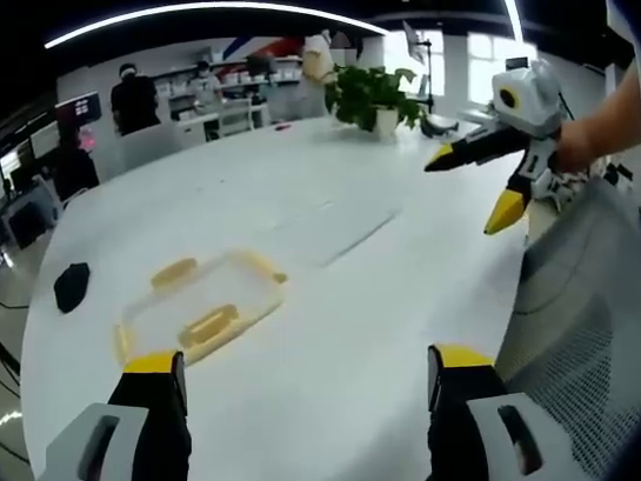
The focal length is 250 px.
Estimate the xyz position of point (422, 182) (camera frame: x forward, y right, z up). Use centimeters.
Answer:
(49.3, 21.9, 12.1)

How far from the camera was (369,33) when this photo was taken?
4.231 m

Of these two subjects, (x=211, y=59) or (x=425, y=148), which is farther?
(x=211, y=59)

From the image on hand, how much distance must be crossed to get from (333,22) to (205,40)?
2657mm

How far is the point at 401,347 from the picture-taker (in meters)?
0.197

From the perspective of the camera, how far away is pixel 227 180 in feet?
1.773

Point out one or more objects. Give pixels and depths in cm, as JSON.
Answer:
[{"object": "container", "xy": [201, 306], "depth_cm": 23.9}, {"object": "person", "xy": [135, 100], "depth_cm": 152.3}, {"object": "potted plant", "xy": [376, 97], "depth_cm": 70.5}, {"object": "white table", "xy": [312, 306], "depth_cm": 24.1}]

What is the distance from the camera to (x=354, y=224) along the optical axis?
0.365m

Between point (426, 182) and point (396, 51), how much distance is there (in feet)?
18.464

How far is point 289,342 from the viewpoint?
20.7cm

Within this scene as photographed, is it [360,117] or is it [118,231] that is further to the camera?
[360,117]

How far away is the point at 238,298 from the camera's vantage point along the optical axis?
0.819 ft

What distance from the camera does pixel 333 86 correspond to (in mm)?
744

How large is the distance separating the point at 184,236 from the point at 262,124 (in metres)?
3.106

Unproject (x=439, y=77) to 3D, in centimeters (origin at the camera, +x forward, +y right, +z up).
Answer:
(416.5, 267.6, 354.6)

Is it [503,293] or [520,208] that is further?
[503,293]

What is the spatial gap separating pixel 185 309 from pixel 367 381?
0.642 ft

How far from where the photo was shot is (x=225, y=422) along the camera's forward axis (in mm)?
141
